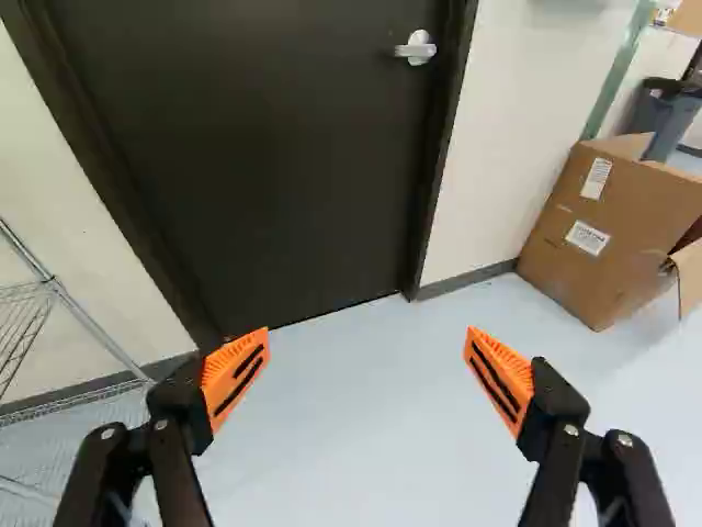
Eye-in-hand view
Question: distance from camera to pixel column 543, row 303, in inches?
Answer: Roughly 51.0in

Question: Along the viewing direction, how far away is pixel column 230, row 434, in inches?
Answer: Roughly 33.5in

Question: Please compute the straight-line distance between pixel column 230, row 434 and pixel column 374, row 336. (Unit: inches)
Answer: Roughly 24.3in

Question: I need to know if pixel column 397, row 508 is closer than 13in to the camera. Answer yes or no.
Answer: No

Question: Where along the depth axis is pixel column 374, row 336, counting from the camera, in inches?
Answer: Roughly 44.8in

Question: Find out if pixel column 473, row 238 is farther than 22in from the camera
Answer yes or no.
Answer: Yes

Question: Find the real distance, not the image one, between pixel column 397, row 508 and pixel column 258, row 45. (Unit: inches)
Answer: Roughly 48.4in

